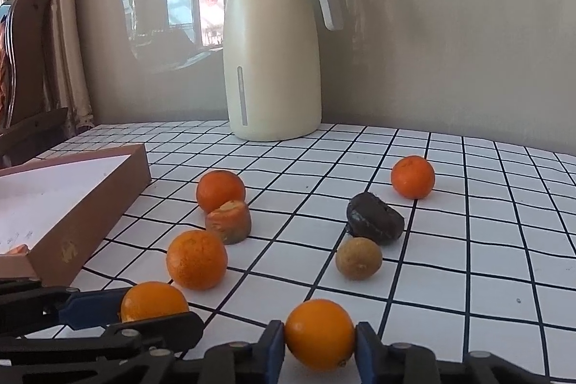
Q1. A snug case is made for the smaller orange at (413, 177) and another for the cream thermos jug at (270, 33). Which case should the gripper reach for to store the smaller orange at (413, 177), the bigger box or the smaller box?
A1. The smaller box.

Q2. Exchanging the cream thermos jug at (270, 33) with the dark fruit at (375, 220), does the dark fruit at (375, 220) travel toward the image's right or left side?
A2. Left.

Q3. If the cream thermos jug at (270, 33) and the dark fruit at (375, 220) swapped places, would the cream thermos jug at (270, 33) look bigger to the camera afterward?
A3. Yes.

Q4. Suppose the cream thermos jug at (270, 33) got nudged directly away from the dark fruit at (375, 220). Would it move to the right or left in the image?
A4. Left.

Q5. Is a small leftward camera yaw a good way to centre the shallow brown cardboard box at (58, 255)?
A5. Yes.

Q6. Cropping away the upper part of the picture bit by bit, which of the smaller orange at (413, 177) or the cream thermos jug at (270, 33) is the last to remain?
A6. The smaller orange.

